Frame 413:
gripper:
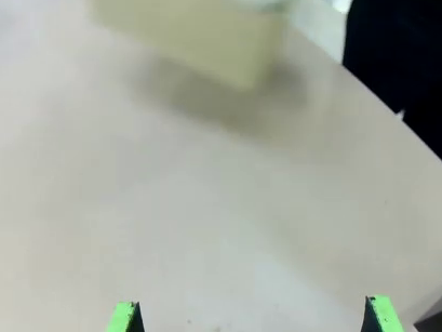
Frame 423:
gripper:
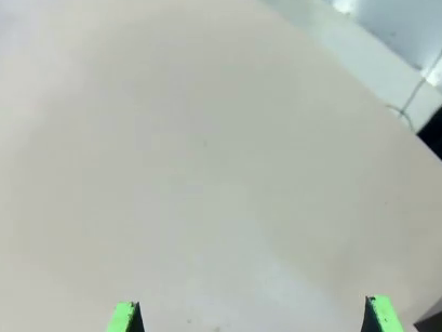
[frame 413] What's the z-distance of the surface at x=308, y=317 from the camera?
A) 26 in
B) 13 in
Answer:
B) 13 in
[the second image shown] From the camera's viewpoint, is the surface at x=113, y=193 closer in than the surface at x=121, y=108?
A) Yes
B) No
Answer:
A) Yes
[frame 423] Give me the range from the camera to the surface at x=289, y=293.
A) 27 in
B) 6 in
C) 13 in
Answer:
C) 13 in
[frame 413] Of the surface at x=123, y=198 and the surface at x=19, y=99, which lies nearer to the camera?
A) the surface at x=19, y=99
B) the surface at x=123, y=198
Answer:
B) the surface at x=123, y=198
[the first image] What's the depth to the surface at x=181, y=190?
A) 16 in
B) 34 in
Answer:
A) 16 in
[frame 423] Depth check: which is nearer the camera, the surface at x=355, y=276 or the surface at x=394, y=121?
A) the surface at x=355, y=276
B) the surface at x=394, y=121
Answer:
A) the surface at x=355, y=276
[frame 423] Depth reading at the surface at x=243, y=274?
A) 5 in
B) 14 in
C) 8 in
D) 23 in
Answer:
B) 14 in
